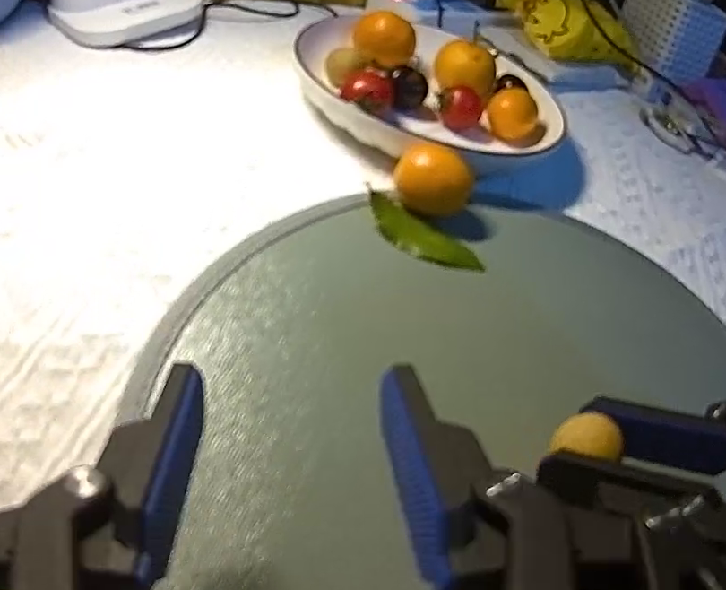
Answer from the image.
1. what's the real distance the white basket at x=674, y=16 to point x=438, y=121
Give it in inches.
14.0
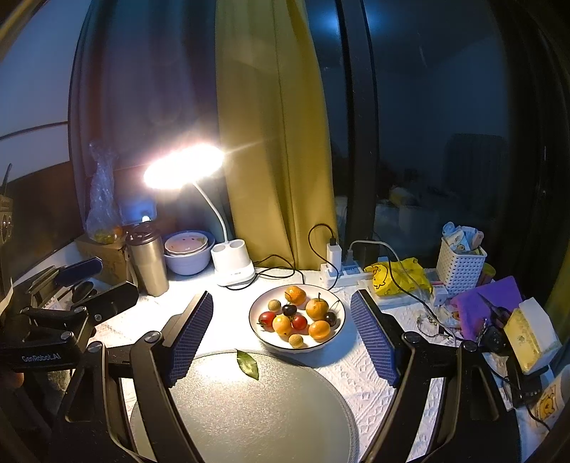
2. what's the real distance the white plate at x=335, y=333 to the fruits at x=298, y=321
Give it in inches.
2.7
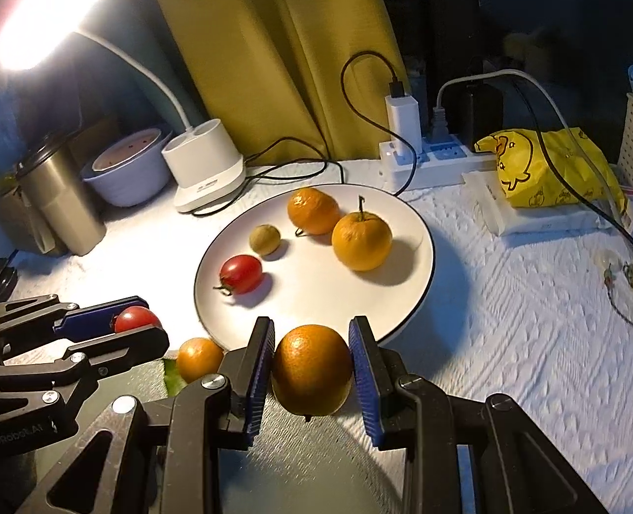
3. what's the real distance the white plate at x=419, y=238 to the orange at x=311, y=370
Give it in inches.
5.8
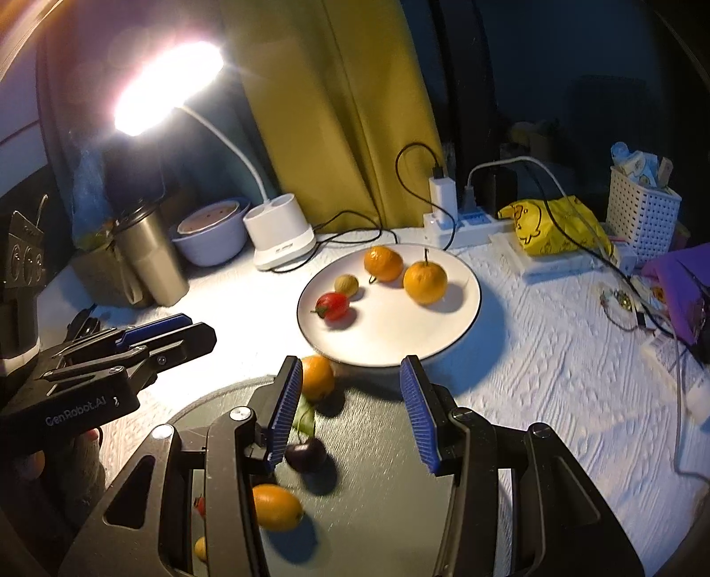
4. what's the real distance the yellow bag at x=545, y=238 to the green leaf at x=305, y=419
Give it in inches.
11.6
